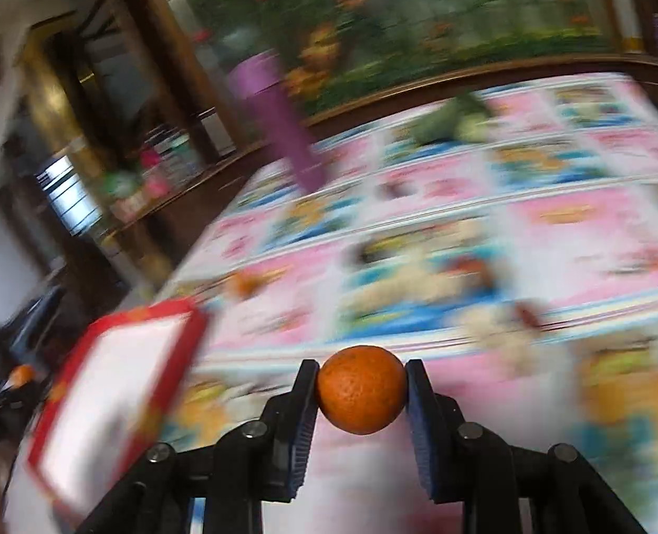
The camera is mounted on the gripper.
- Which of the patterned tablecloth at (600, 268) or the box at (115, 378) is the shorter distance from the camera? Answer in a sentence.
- The patterned tablecloth is closer to the camera.
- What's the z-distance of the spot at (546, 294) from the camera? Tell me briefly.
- About 17.0 cm from the camera.
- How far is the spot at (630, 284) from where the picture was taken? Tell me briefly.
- Somewhere near 13.8 cm.
